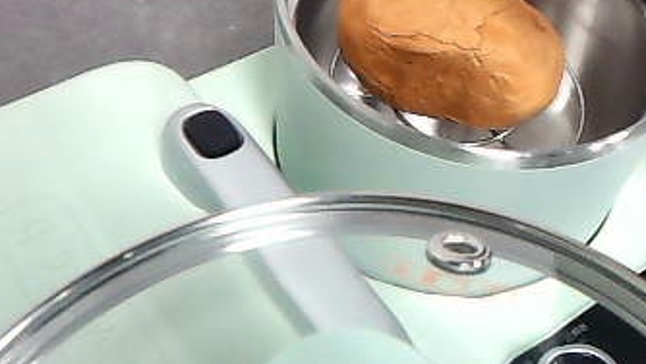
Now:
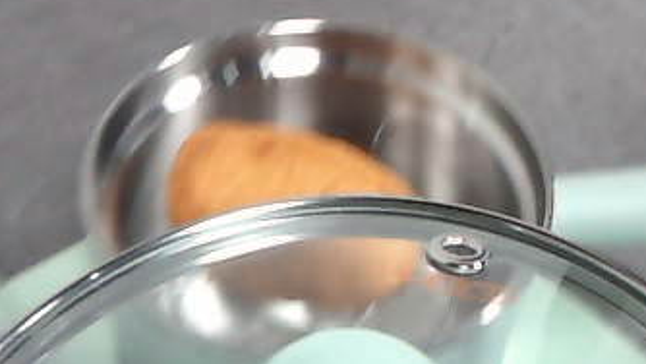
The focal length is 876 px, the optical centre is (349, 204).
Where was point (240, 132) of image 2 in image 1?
out of view
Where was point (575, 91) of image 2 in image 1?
out of view
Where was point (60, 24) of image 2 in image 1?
out of view
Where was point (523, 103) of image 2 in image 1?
out of view
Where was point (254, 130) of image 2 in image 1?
out of view
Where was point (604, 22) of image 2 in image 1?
out of view
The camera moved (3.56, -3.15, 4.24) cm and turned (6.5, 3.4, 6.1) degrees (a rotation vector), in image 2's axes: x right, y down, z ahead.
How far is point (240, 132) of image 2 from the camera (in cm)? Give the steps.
Same point in image 1: out of view, so can't triangulate
Depth by eye ~ 31.8 cm
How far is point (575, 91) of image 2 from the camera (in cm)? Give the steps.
Same point in image 1: out of view, so can't triangulate
Depth by eye ~ 55.8 cm
